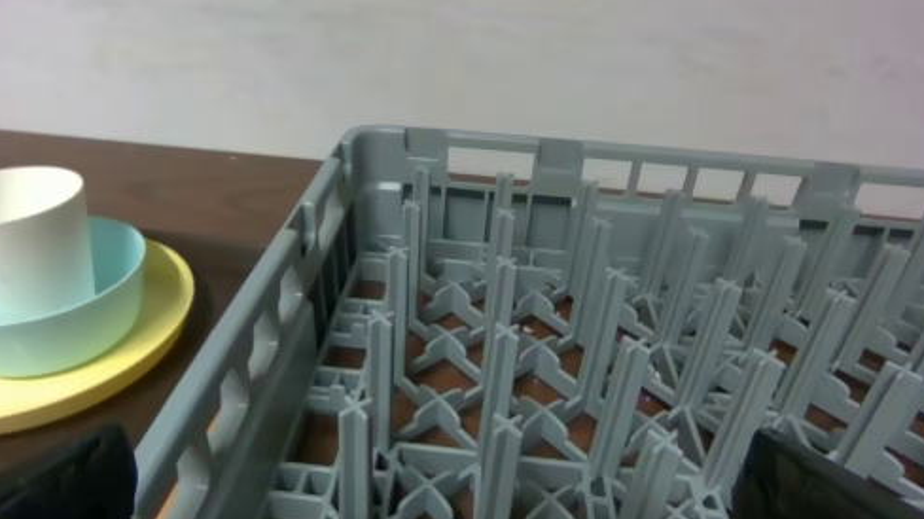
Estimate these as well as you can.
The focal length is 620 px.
Let me know the depth of the cup at (4, 235). (in centimetres)
Answer:
30.3
Is the cup at (4, 235) on the gripper's right or left side?
Answer:
left
Sideways, where's the bowl at (25, 349) compared to the fingertips in centimetres?
Answer:
left: 20.9
